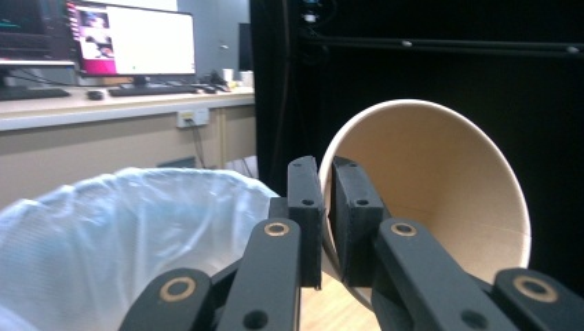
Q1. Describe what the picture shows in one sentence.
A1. A black gripper holds a paper cup by its rim beside a bin lined with a translucent plastic bag, with a desk and computer monitors in the background.

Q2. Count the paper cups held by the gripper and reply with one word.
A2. One

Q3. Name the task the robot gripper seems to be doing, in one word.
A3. Disposal

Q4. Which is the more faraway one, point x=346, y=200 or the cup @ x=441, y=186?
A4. The cup @ x=441, y=186

